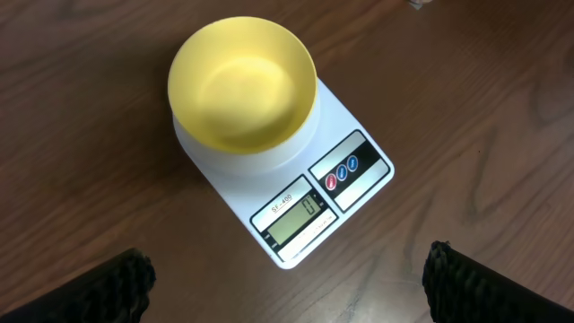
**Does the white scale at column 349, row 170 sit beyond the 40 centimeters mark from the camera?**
No.

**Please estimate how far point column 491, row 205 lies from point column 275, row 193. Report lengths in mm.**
232 millimeters.

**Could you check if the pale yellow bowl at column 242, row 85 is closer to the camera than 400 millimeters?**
Yes.

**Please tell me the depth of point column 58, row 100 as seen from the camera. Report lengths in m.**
0.307 meters.

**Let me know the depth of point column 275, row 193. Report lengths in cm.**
27.7 centimeters.

